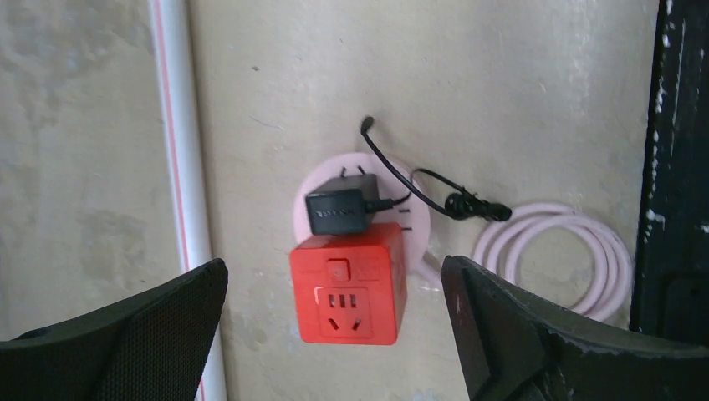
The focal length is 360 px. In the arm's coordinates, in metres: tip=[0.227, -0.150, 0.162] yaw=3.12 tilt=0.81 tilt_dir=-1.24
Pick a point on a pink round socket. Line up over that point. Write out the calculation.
Pink round socket: pixel (410, 213)
Where the gripper would land: (383, 235)
Gap right in the image: about 0.003 m
Gap up in the image: about 0.007 m
Image right, in the arm's axes = (cos(yaw), sin(yaw)) = (cos(3.12), sin(3.12)) = (-1.000, 0.022)
Image up, in the arm's axes = (-sin(yaw), cos(yaw)) = (-0.022, -1.000)
Move = gap right * image right + gap up * image up = 0.003 * (-1.000, 0.022) + 0.007 * (-0.022, -1.000) = (-0.003, -0.007) m
Goal = tip + move = (0.227, -0.150) + (-0.003, -0.007) = (0.224, -0.157) m
Distance to move = sqrt((-0.003)^2 + (-0.007)^2) = 0.008 m
Lined up to begin with (within 0.02 m)? 0.008 < 0.02, so yes
